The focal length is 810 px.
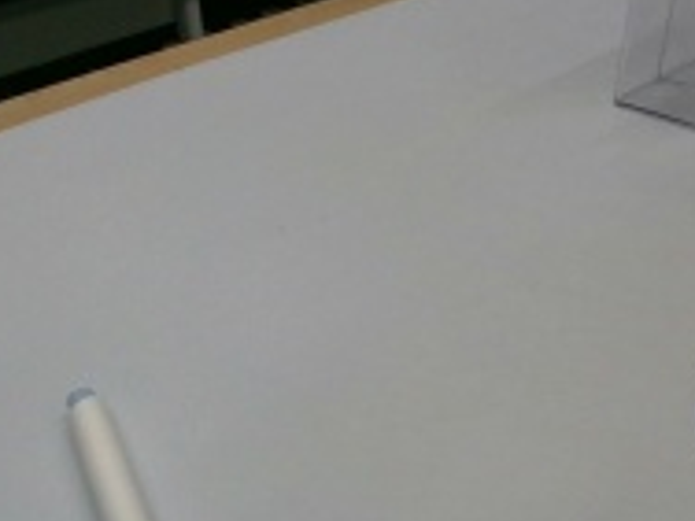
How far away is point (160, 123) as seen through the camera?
469 mm

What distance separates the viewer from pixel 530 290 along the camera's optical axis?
0.32 metres

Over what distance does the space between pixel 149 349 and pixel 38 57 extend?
5.937 ft

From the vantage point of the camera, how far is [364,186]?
0.40 meters

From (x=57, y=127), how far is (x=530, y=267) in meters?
0.30

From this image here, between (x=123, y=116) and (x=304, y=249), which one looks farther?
(x=123, y=116)

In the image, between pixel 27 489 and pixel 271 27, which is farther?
pixel 271 27

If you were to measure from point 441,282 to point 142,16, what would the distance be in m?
1.89

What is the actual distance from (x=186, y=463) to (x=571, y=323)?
0.15 metres

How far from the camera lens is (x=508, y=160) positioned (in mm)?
411

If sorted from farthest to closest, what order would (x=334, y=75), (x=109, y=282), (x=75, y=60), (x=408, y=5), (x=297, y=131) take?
(x=75, y=60), (x=408, y=5), (x=334, y=75), (x=297, y=131), (x=109, y=282)

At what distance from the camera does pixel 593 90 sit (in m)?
0.48

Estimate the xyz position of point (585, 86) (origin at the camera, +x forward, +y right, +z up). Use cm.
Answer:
(48.5, 13.5, 9.9)

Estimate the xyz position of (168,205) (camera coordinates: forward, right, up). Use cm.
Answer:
(39.1, -8.9, 2.7)

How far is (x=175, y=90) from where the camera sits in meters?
0.51

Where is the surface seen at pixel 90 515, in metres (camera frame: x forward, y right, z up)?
(0.230, -0.077, -0.077)

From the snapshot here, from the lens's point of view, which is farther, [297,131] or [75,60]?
[75,60]

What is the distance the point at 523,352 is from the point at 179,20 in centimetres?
193.5

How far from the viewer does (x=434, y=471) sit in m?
0.24

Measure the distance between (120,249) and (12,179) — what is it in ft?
0.35

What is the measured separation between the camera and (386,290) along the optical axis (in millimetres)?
322

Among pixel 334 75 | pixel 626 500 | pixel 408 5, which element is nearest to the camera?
pixel 626 500

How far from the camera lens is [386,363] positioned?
285 mm
